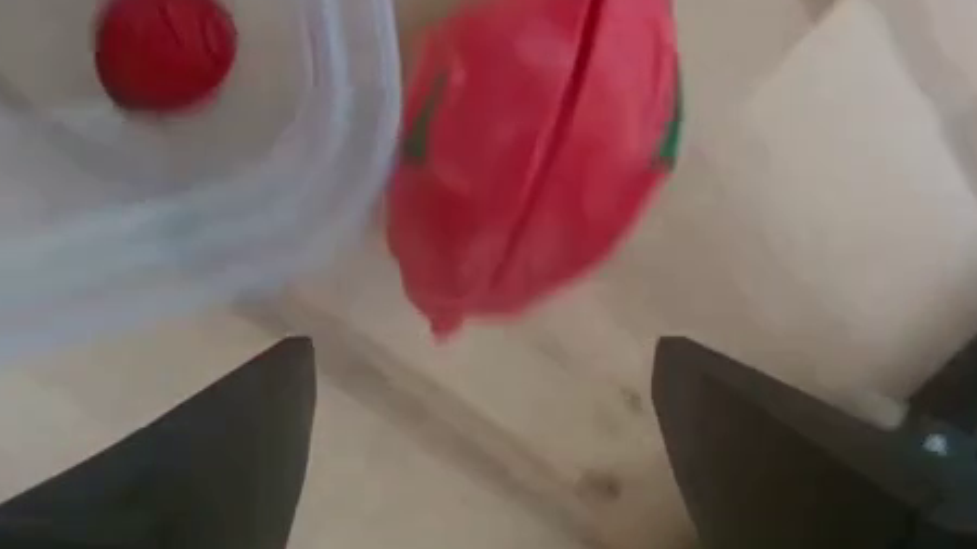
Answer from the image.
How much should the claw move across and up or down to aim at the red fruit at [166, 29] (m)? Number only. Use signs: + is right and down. -0.06, -0.05
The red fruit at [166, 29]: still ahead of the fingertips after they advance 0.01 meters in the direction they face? Yes
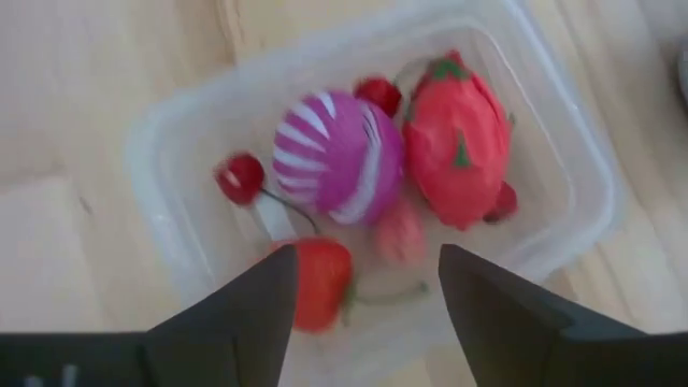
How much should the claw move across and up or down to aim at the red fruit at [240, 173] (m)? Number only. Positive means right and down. -0.06, -0.01
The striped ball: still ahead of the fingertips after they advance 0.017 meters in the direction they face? Yes
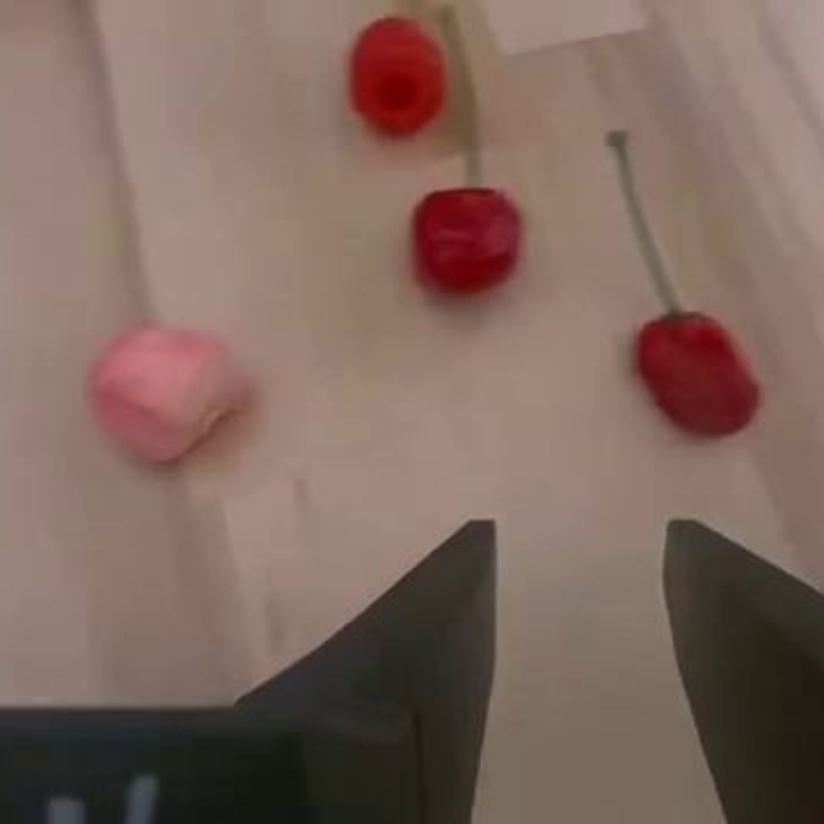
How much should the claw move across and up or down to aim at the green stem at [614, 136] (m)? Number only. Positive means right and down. 0.01, -0.06
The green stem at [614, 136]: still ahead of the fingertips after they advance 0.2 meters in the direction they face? No
